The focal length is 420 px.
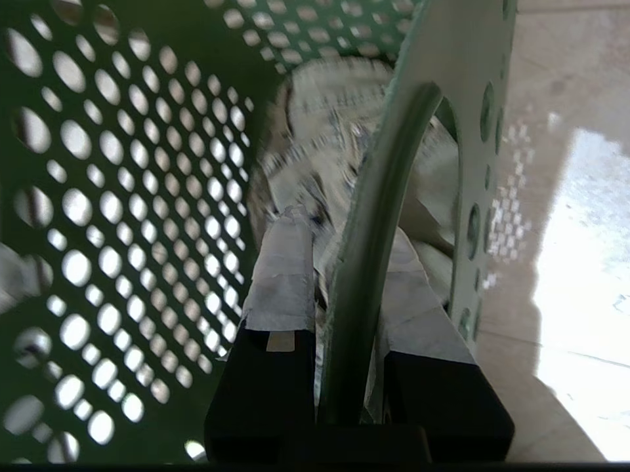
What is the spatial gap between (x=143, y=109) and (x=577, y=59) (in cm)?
40.0

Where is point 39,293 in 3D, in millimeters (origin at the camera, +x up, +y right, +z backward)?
(-27, -130, -191)

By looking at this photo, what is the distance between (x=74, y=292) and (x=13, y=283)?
1.15 inches

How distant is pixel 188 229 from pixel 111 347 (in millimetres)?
87

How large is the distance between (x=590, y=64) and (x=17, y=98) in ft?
1.51

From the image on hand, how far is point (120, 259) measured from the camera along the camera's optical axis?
0.23 m

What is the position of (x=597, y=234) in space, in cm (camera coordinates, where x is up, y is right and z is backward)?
(0.2, 28.1, -43.3)

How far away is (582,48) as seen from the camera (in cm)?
40.6

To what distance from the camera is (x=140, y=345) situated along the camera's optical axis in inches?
9.38

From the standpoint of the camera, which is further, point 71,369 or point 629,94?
point 629,94

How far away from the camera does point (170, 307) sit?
26.1cm

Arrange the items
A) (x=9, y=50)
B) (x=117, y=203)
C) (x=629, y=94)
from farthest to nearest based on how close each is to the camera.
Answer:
(x=629, y=94) → (x=117, y=203) → (x=9, y=50)

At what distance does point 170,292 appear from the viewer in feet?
0.85

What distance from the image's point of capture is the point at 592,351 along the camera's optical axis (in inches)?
17.97

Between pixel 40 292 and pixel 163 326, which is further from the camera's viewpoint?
pixel 163 326

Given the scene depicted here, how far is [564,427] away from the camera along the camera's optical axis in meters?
0.49

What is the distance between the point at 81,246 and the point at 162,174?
6.5cm

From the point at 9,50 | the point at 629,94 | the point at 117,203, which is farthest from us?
the point at 629,94

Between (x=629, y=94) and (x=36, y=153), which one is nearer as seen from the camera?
(x=36, y=153)

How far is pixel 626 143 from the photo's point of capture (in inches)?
16.03

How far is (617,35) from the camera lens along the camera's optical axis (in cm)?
39.3

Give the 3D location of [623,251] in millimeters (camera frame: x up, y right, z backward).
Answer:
(-15, 302, -426)

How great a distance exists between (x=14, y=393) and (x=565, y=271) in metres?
0.48
